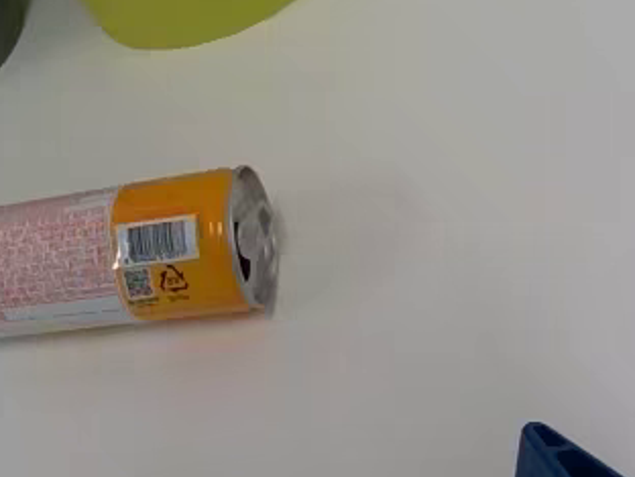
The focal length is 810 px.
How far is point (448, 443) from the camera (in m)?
0.243
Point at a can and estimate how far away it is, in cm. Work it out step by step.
Location: (102, 255)
Edges: (91, 193), (106, 329)
Size in the image = sqrt((106 - 91)^2 + (329 - 193)^2) = 137 px
Physical size: about 5.1 cm
Distance = focal length * physical size / size in the image = 810 * 5.1 / 137 = 30.2 cm
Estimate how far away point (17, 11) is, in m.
0.530
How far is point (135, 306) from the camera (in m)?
0.286
